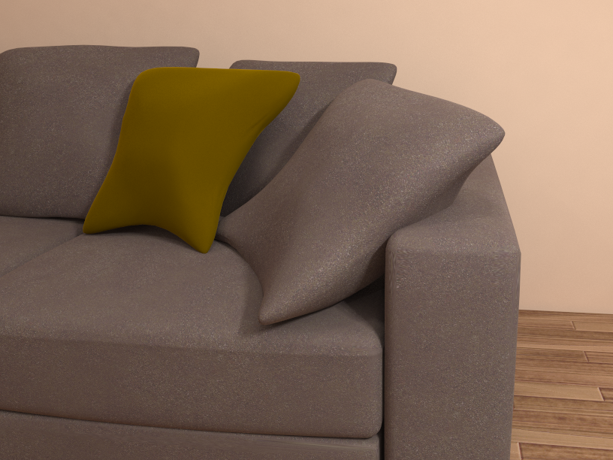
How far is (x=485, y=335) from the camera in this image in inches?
50.9

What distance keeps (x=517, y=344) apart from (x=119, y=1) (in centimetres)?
208

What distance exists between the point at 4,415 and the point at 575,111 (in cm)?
214

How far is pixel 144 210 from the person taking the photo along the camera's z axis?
6.29ft

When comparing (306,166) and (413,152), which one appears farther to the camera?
(306,166)

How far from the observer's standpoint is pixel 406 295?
1.30m

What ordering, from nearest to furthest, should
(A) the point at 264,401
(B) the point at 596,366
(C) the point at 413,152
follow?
1. (C) the point at 413,152
2. (A) the point at 264,401
3. (B) the point at 596,366

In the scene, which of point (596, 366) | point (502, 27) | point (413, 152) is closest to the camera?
point (413, 152)

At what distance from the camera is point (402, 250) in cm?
128

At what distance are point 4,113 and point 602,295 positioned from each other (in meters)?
2.35

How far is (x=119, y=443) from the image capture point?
5.08 feet

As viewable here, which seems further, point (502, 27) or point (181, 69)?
point (502, 27)

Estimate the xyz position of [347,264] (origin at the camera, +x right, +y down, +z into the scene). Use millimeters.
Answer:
(83, 69, 1340)

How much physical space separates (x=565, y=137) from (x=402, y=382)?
1.57 m

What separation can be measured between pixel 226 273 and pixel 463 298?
0.63 m

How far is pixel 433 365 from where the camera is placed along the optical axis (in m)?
1.34

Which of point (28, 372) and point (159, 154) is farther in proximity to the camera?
point (159, 154)

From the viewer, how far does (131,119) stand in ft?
6.48

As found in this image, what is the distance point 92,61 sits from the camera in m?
2.28

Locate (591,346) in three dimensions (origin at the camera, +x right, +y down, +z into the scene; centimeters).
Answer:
(106, 43, 243)

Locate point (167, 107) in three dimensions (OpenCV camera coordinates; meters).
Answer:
(-0.39, -0.34, 1.88)

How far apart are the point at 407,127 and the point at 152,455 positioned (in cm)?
93

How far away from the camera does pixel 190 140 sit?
1812 mm
